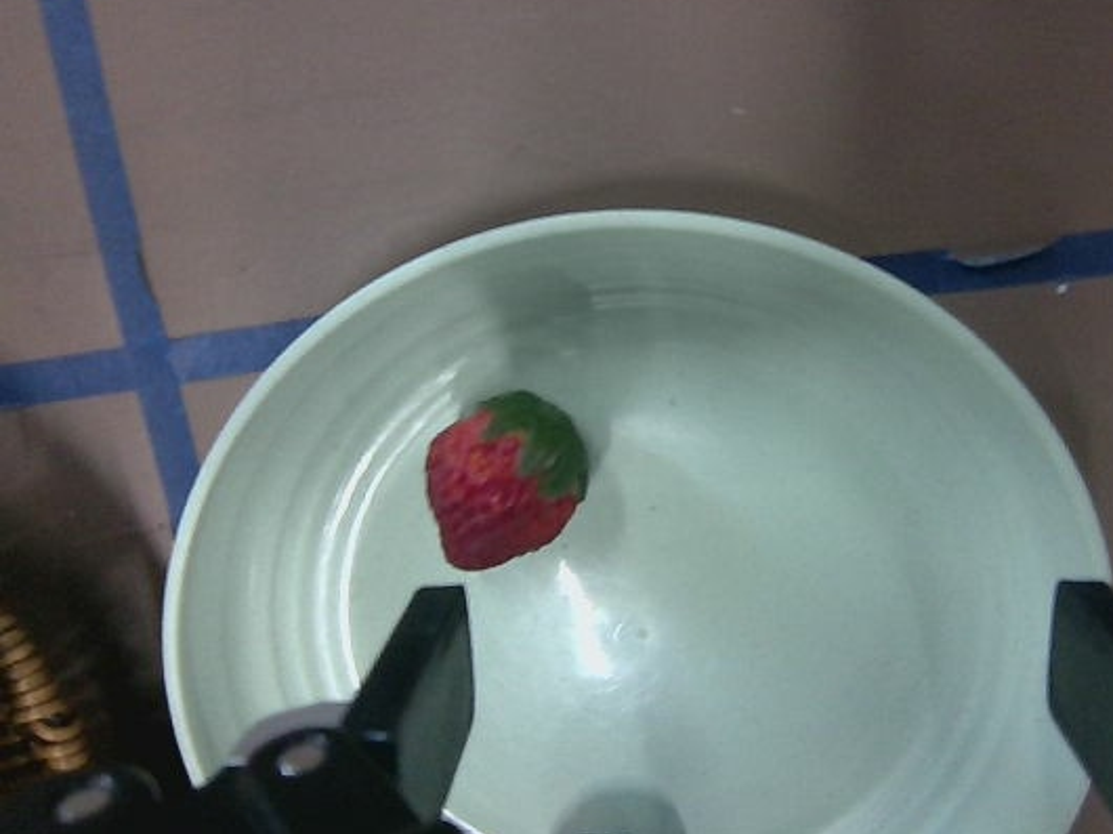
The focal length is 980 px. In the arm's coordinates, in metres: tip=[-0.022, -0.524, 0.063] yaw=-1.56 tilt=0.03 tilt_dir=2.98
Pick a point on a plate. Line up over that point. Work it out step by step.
Plate: pixel (767, 664)
Spot straight below the gripper: (749, 489)
Gap right in the image ≈ 0.004 m
Gap up in the image ≈ -0.043 m
Image right, in the arm's axes = (cos(yaw), sin(yaw)) = (cos(-1.56), sin(-1.56)) = (0.011, -1.000)
Image up, in the arm's axes = (-sin(yaw), cos(yaw)) = (1.000, 0.011)
Move = gap right × image right + gap up × image up = 0.004 × (0.011, -1.000) + (-0.043) × (1.000, 0.011) = (-0.043, -0.004) m
Goal = tip + move = (-0.022, -0.524) + (-0.043, -0.004) = (-0.065, -0.528) m
Length of the move = √((-0.043)² + (-0.004)²) = 0.043 m
Lined up before the move (within 0.02 m)? 0.043 ≥ 0.02, so no
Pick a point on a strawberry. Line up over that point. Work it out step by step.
Strawberry: pixel (507, 467)
Spot straight below the gripper: (749, 489)
Gap right in the image ≈ -0.048 m
Gap up in the image ≈ 0.013 m
Image right, in the arm's axes = (cos(yaw), sin(yaw)) = (cos(-1.56), sin(-1.56)) = (0.011, -1.000)
Image up, in the arm's axes = (-sin(yaw), cos(yaw)) = (1.000, 0.011)
Move = gap right × image right + gap up × image up = -0.048 × (0.011, -1.000) + 0.013 × (1.000, 0.011) = (0.012, 0.048) m
Goal = tip + move = (-0.022, -0.524) + (0.012, 0.048) = (-0.010, -0.476) m
Length of the move = √(0.012² + 0.048²) = 0.049 m
Lined up before the move (within 0.02 m)? 0.049 ≥ 0.02, so no
